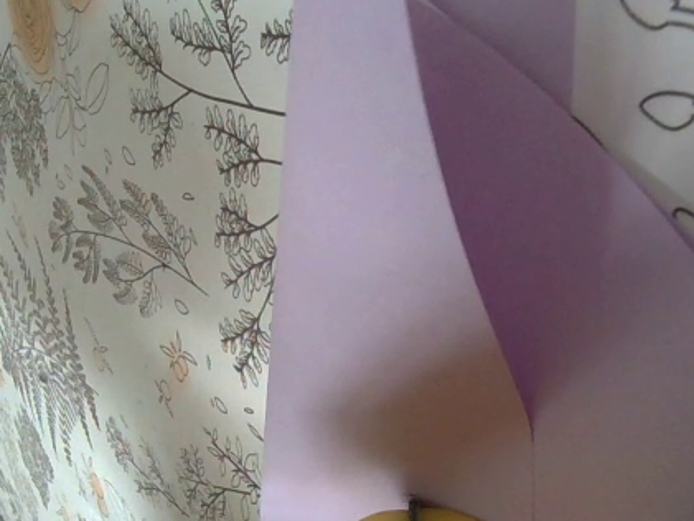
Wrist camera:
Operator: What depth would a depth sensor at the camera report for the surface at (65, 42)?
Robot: 17.2 cm
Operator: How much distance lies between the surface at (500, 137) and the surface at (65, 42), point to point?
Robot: 14.2 cm
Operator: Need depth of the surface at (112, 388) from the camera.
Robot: 20.2 cm
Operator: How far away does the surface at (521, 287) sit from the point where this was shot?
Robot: 6.9 cm
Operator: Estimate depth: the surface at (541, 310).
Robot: 6.7 cm
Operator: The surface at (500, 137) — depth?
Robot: 6.8 cm
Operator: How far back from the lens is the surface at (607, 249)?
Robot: 6.0 cm
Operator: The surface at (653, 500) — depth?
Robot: 6.1 cm
